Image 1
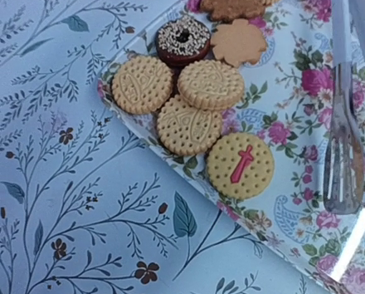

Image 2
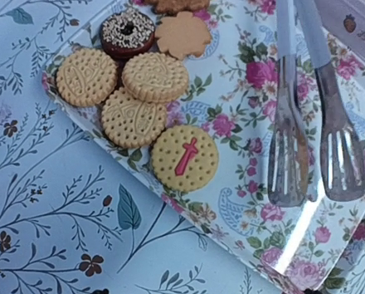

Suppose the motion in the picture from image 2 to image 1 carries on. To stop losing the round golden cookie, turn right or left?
right
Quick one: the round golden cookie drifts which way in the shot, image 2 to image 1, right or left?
right
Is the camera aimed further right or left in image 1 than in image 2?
left
